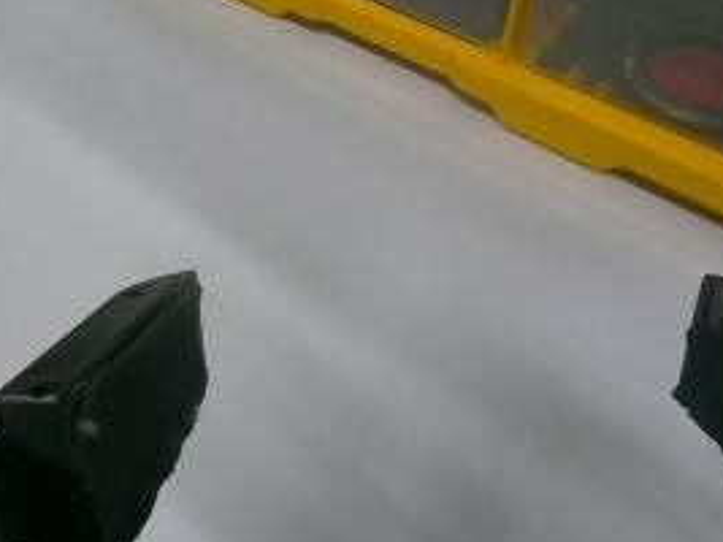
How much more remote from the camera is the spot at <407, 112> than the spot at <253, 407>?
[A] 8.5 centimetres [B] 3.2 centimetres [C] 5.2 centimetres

[A] 8.5 centimetres

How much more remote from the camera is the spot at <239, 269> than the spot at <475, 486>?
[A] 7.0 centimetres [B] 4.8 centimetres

[B] 4.8 centimetres

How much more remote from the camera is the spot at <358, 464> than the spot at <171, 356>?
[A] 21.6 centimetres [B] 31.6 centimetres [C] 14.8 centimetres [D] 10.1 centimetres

[D] 10.1 centimetres

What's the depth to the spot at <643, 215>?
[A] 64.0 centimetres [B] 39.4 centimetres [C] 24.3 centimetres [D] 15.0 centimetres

[C] 24.3 centimetres

